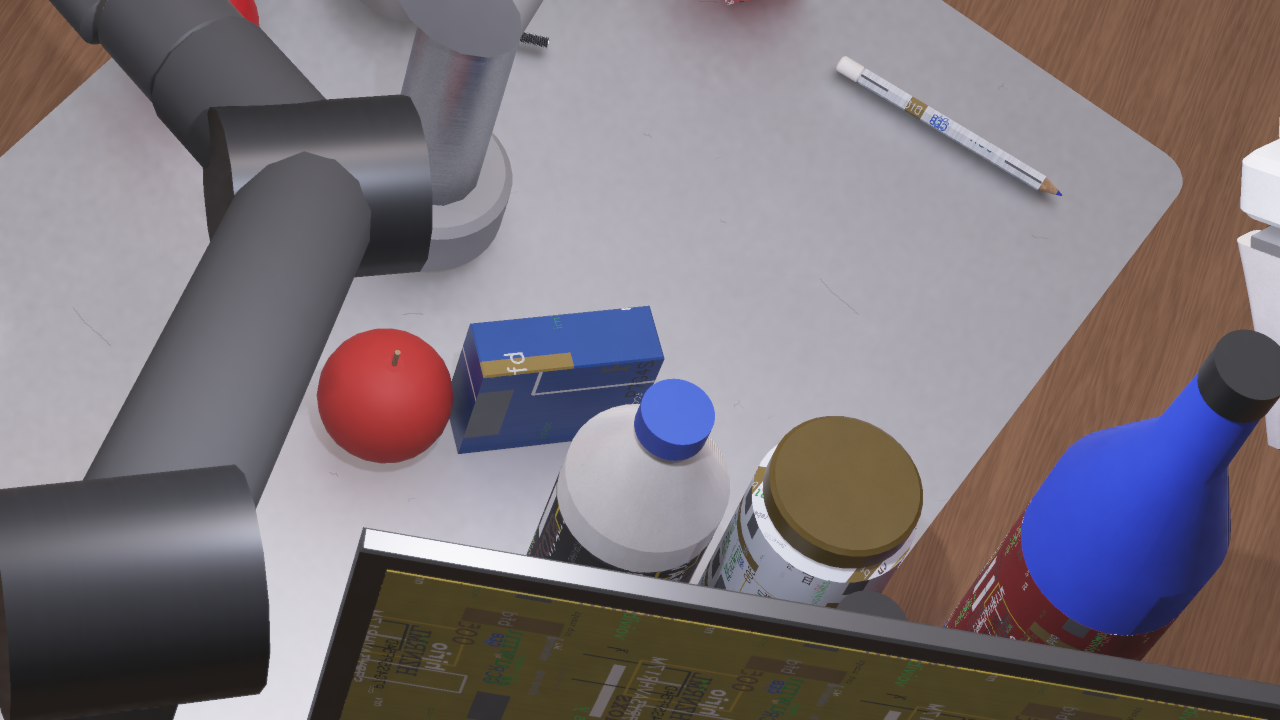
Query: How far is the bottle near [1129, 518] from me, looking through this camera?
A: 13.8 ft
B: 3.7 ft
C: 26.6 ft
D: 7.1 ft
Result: B
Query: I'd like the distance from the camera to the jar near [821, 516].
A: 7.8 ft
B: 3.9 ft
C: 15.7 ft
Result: B
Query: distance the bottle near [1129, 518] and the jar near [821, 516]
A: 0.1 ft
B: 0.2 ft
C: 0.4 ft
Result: C
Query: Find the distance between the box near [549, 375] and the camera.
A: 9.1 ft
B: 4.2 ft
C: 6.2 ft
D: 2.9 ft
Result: B
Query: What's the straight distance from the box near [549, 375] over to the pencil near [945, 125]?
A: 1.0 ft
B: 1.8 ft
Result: A
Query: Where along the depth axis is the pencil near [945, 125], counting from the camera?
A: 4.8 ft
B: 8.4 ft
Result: A
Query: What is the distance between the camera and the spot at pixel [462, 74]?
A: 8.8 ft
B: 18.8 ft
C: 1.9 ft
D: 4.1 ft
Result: D
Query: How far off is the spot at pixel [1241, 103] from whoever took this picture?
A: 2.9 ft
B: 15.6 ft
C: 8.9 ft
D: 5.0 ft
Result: D
